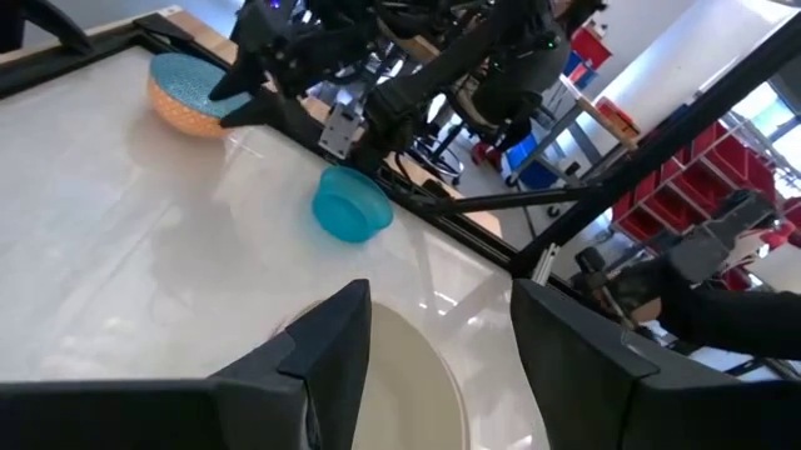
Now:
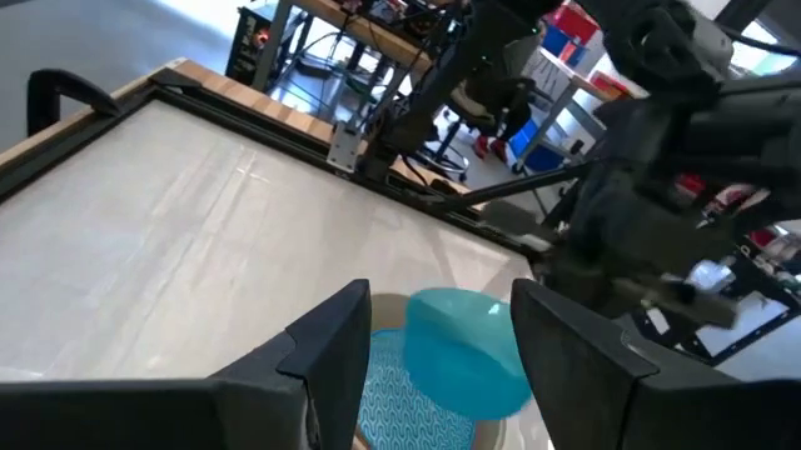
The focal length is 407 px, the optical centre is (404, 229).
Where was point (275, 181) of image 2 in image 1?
[258, 156]
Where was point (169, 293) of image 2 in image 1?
[112, 263]
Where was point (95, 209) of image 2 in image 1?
[41, 155]
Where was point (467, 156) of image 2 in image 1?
[463, 161]
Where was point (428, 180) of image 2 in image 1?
[422, 179]
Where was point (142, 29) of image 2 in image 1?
out of view
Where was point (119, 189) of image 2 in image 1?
[75, 137]
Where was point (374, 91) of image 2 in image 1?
[380, 81]
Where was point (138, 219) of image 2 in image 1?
[91, 174]
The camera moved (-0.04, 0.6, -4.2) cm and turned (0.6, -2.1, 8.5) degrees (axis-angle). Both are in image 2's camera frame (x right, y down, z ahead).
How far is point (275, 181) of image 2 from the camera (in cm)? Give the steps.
Same point in image 1: (258, 156)
Lens distortion: small
With the camera's turn undone = (258, 156) rotated by (-0.6, 2.1, -8.5) degrees = (266, 182)
Disparity in x = 266 - 275 = -9 px, too small to triangulate
Depth ≈ 60.8 cm
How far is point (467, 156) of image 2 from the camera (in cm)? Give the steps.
Same point in image 1: (463, 161)
Lens distortion: small
With the camera's turn undone = (463, 161) rotated by (-0.6, 2.1, -8.5) degrees = (468, 156)
Disparity in x = 468 - 467 = 1 px, too small to triangulate
Depth ≈ 350.8 cm
